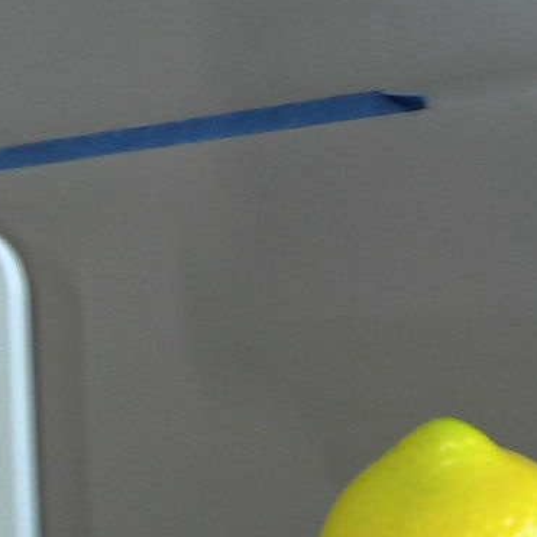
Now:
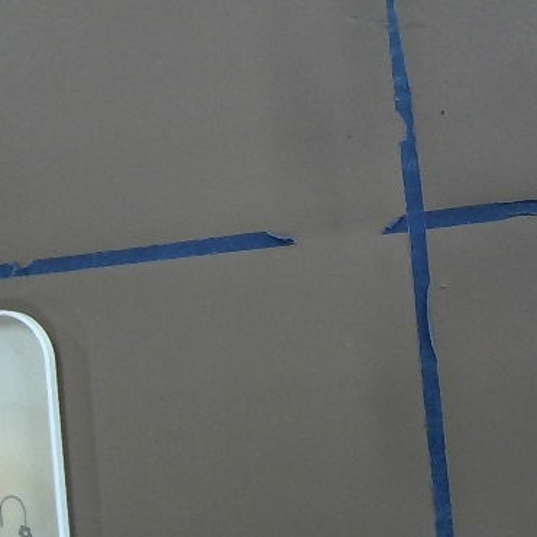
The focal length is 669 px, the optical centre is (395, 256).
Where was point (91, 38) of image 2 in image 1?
out of view
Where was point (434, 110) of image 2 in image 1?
out of view
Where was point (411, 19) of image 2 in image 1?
out of view
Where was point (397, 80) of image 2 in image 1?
out of view
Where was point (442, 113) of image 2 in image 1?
out of view
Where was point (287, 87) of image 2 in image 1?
out of view
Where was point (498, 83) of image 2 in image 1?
out of view
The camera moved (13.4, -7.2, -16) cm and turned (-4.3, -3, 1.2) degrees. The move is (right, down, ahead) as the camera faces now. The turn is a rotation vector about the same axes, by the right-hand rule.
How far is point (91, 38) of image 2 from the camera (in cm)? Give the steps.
Same point in image 1: out of view, so can't triangulate
Estimated depth ≈ 42.4 cm
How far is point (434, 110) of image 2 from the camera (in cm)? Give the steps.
Same point in image 1: out of view, so can't triangulate
Estimated depth ≈ 36.9 cm
